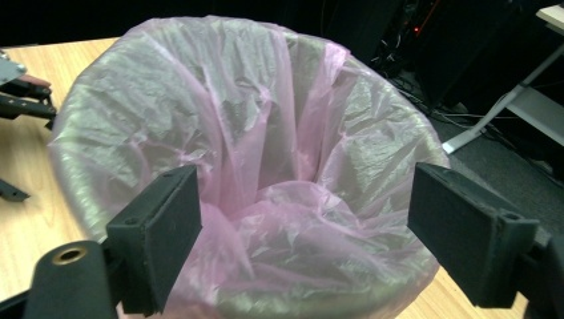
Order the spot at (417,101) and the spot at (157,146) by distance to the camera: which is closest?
spot at (157,146)

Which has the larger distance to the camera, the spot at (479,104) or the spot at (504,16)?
spot at (479,104)

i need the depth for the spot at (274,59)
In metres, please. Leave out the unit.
0.22

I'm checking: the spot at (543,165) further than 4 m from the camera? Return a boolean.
false

